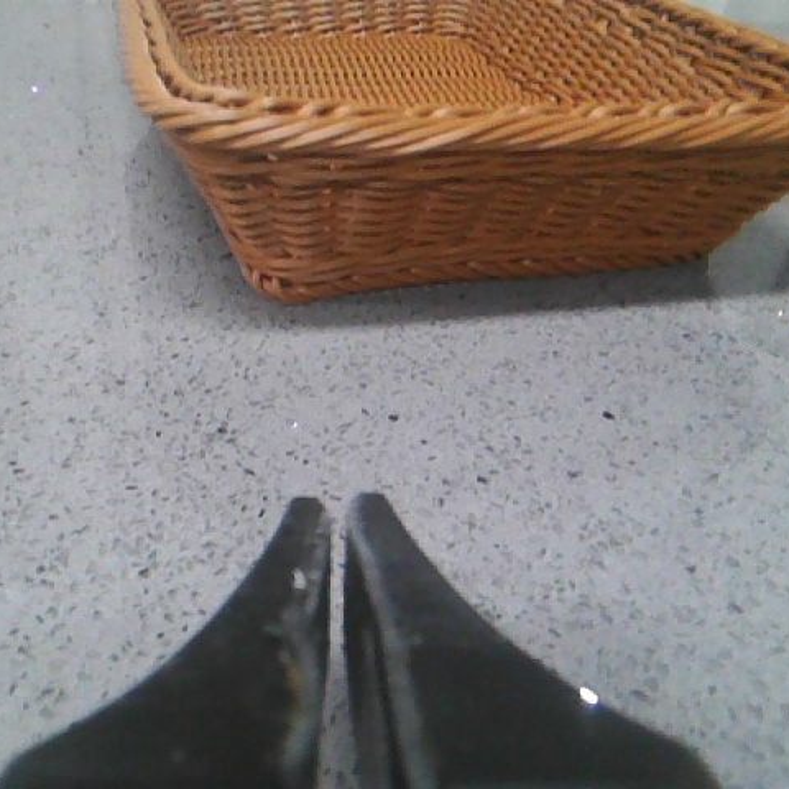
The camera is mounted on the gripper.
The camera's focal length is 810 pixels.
With respect to the fingers, the brown wicker basket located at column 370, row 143 is located on the right.
The brown wicker basket lies ahead of the gripper tips, along the gripper axis, by 10.4 cm.
Viewed through the wrist-mounted camera, the brown wicker basket is displaced vertically from the gripper's boresight by 5.2 cm up.
